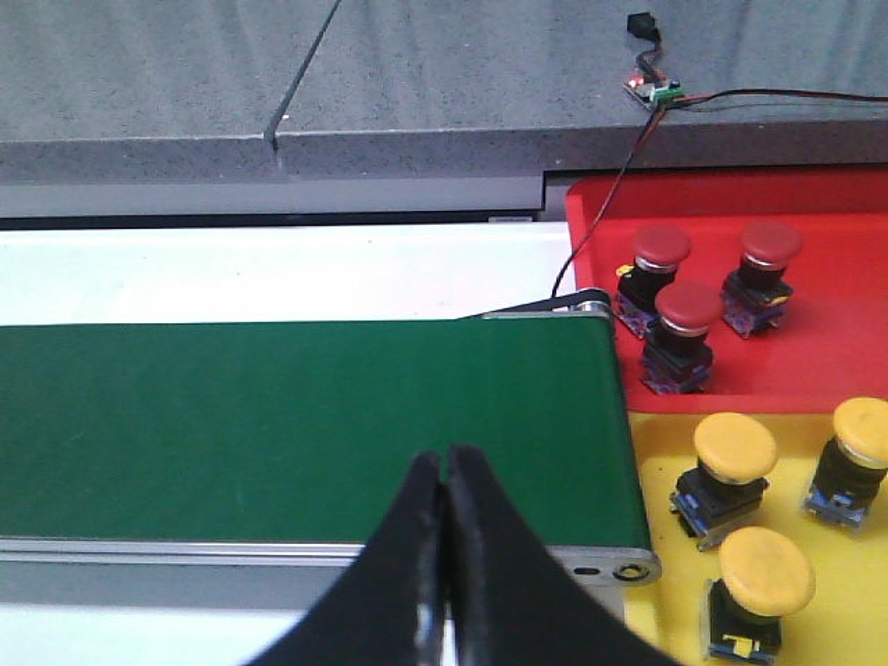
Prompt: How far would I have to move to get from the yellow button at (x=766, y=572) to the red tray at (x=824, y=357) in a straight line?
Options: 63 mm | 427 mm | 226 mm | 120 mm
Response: 226 mm

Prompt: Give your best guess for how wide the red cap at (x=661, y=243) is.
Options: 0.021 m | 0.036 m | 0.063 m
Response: 0.036 m

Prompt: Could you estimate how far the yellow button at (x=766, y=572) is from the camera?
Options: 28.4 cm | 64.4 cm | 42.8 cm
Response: 28.4 cm

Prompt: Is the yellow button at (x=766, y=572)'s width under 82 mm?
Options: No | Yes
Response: Yes

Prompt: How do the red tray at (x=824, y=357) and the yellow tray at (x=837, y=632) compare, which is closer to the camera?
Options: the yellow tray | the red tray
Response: the yellow tray

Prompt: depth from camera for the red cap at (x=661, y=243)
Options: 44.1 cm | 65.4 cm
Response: 44.1 cm

